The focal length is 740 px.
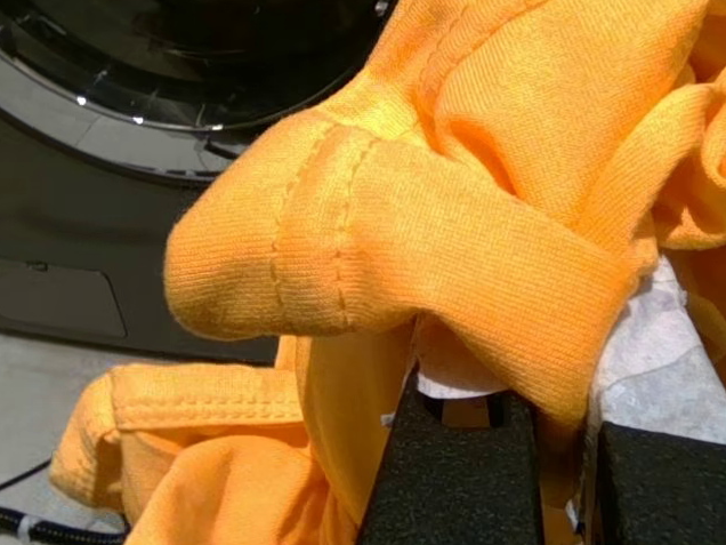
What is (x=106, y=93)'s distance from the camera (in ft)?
2.29

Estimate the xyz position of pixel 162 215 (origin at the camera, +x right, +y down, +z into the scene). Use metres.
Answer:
(-0.199, -0.060, 0.792)

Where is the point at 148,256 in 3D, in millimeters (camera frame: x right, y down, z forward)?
(-225, -19, 841)

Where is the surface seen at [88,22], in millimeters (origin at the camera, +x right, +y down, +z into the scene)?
(-231, -214, 663)

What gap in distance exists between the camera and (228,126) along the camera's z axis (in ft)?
2.27

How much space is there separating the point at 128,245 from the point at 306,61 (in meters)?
0.31

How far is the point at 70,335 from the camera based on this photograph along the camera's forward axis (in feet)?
3.17

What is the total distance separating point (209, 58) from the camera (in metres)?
0.66

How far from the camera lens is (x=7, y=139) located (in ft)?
2.49

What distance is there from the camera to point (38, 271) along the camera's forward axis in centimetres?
89.1

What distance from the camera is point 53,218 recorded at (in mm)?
826

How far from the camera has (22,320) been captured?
0.97 m

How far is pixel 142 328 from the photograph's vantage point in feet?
3.04
